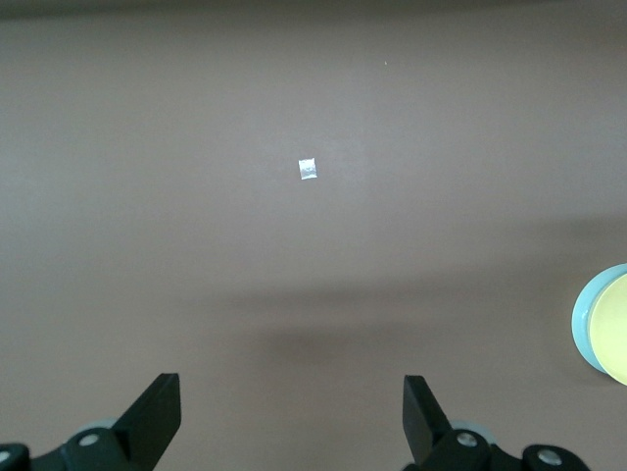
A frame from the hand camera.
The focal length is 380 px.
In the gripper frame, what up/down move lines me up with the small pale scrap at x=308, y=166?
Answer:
up: 5.4 in
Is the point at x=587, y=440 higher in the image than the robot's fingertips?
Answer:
no
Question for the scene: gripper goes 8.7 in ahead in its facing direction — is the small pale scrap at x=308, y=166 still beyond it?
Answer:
yes
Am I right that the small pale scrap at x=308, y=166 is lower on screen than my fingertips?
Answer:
no
